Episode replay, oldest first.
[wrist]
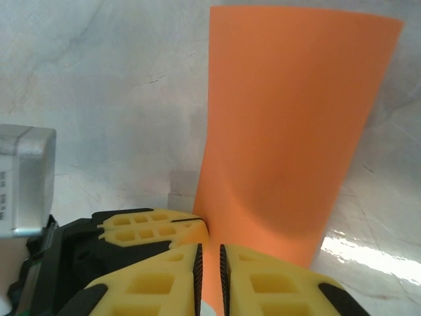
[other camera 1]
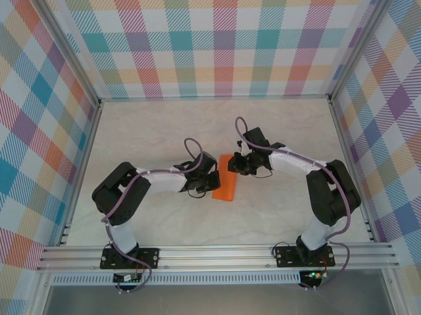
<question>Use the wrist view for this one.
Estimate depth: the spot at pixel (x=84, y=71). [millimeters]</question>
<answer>222</answer>
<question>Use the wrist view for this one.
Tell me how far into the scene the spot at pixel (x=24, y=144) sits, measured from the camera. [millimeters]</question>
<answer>103</answer>
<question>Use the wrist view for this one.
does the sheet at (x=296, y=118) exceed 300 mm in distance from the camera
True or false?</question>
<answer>false</answer>
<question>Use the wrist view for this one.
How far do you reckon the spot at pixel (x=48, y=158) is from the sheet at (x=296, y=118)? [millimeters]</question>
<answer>117</answer>
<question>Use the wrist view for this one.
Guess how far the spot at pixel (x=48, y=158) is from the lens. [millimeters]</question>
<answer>119</answer>
